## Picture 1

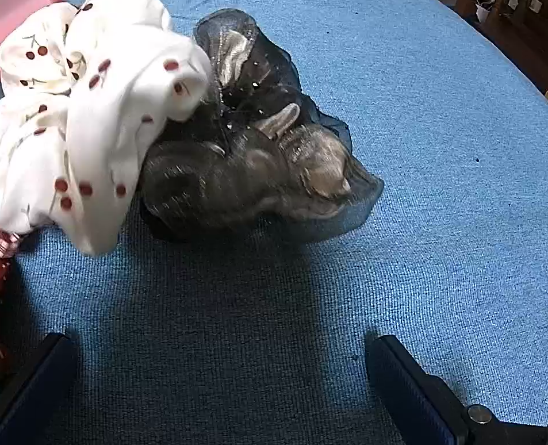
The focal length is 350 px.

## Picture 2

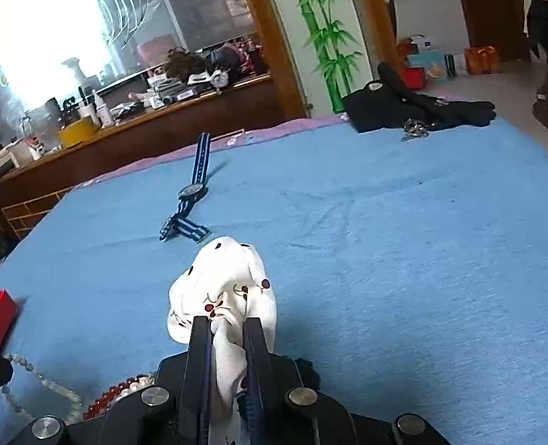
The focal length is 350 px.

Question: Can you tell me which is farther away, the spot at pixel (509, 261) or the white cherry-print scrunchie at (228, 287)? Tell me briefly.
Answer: That would be the spot at pixel (509, 261).

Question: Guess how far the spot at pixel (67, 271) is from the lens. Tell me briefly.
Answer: Its depth is about 17 inches.

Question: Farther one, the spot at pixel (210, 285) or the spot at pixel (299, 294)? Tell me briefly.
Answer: It's the spot at pixel (299, 294).

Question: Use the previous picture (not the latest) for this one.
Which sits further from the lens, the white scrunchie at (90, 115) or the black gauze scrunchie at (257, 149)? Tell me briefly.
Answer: I'd go with the black gauze scrunchie.

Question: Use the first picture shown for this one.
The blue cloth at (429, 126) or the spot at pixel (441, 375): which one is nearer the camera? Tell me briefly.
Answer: Going with the spot at pixel (441, 375).

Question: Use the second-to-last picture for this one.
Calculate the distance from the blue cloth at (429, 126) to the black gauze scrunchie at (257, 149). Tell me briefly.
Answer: My estimate is 6 inches.

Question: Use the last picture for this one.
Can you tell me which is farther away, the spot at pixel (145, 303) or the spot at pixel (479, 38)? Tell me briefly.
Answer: Looks like the spot at pixel (479, 38).

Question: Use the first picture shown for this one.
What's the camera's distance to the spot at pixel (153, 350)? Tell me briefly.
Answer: The spot at pixel (153, 350) sits about 5 inches away.

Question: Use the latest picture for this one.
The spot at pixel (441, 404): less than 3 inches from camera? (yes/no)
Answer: No.

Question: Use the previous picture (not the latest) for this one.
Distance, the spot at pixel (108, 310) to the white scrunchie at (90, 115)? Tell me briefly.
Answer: Somewhere around 3 inches.

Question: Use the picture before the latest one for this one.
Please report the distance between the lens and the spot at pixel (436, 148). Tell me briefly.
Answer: Close to 8 inches.

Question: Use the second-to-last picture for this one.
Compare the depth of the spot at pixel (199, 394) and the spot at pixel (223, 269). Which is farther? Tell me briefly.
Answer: Farther: the spot at pixel (223, 269)

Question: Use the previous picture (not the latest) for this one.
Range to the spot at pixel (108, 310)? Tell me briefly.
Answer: I'd estimate 5 inches.

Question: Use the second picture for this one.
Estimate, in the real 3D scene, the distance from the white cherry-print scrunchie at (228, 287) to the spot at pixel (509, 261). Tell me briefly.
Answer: My estimate is 10 inches.

